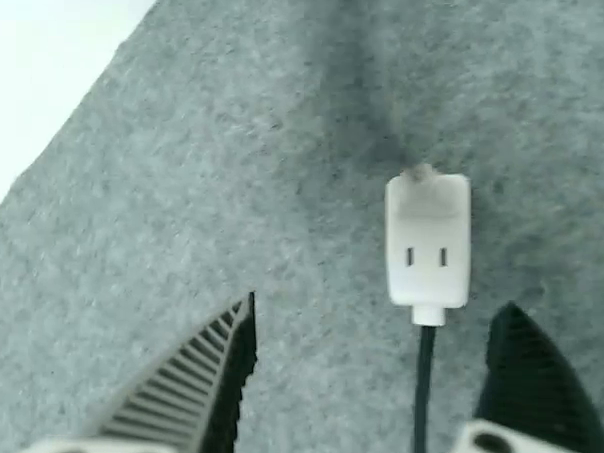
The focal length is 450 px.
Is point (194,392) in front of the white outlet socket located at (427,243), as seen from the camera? Yes
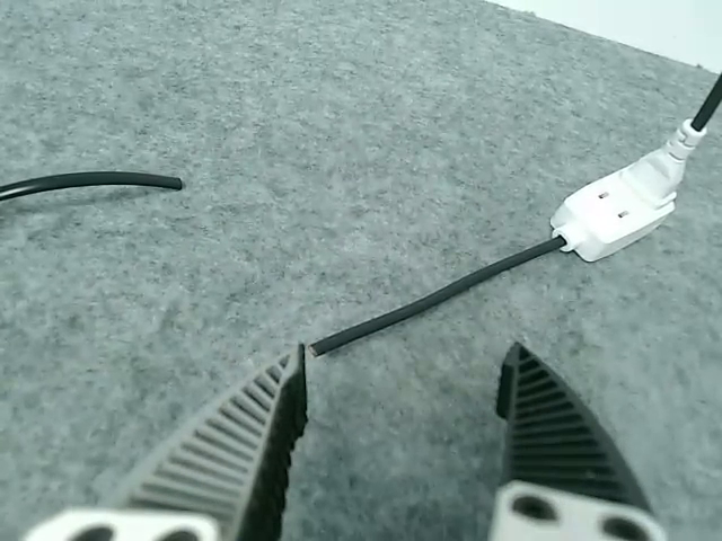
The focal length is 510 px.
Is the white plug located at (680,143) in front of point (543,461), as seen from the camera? No
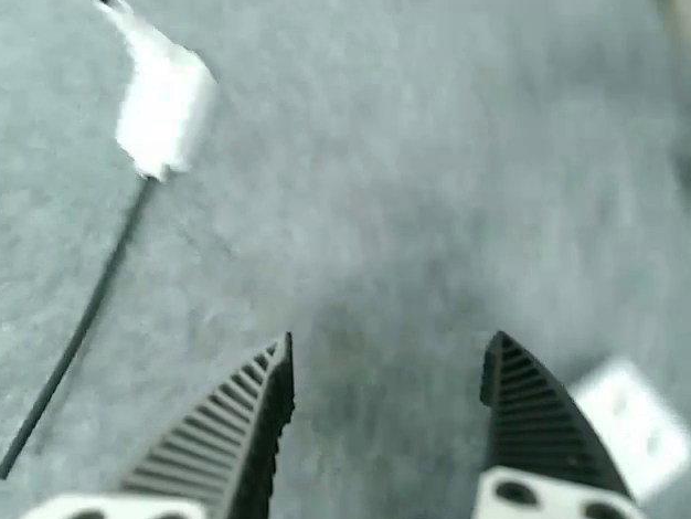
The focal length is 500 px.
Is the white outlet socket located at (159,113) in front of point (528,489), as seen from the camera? No
